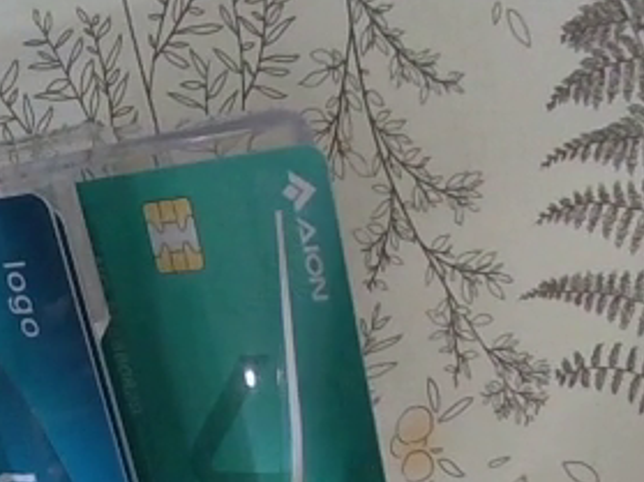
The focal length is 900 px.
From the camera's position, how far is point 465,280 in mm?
209

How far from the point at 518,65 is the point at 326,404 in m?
0.11

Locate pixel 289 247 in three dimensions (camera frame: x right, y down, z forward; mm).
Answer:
(-5, 1, 129)

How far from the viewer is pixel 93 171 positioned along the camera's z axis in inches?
5.41

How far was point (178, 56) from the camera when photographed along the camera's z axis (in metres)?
0.18

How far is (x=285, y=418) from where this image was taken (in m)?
0.14

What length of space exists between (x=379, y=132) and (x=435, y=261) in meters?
0.03

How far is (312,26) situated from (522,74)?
50mm

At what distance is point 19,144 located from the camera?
174 millimetres

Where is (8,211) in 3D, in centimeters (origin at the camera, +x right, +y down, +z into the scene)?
(-4.4, -0.4, 12.5)

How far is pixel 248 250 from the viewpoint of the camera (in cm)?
13.2

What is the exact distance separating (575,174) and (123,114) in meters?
0.10

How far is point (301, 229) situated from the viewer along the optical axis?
128 mm

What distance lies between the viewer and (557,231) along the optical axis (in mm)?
215

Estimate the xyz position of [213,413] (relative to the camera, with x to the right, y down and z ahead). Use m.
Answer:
(-0.017, 0.028, 0.141)

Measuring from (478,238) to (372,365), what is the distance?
0.04 m

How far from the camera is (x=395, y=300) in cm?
20.4

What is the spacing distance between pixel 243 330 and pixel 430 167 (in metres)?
0.08
